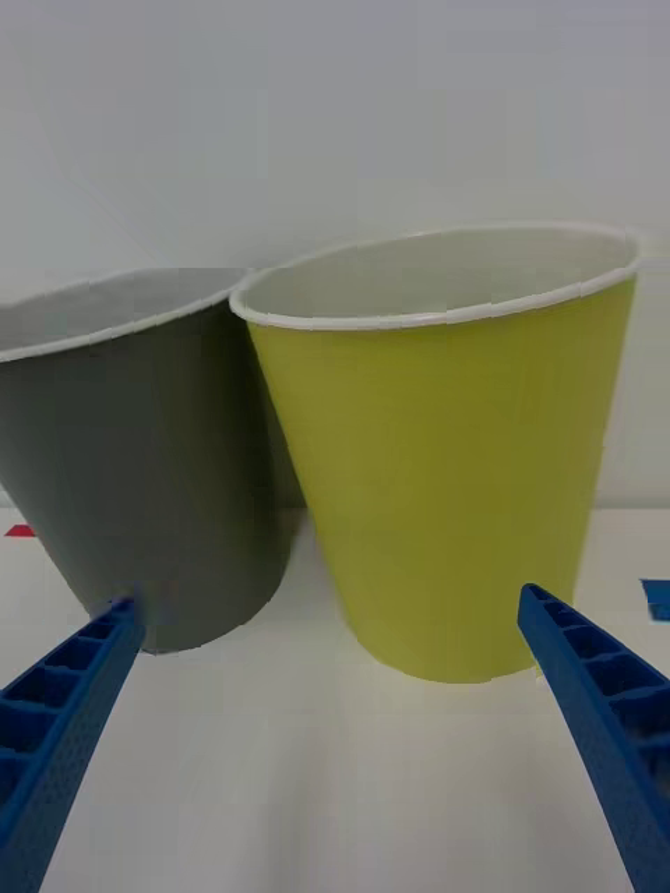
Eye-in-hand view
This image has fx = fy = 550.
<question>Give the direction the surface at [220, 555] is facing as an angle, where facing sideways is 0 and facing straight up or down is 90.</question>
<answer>Approximately 5 degrees.</answer>
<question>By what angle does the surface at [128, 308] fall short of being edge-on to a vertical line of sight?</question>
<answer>Approximately 16 degrees.</answer>
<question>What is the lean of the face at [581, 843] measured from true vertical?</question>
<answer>Approximately 90 degrees.</answer>
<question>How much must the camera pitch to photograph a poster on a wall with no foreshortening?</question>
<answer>Approximately 27 degrees.</answer>
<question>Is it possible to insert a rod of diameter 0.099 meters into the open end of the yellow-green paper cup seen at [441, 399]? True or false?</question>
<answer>True.</answer>
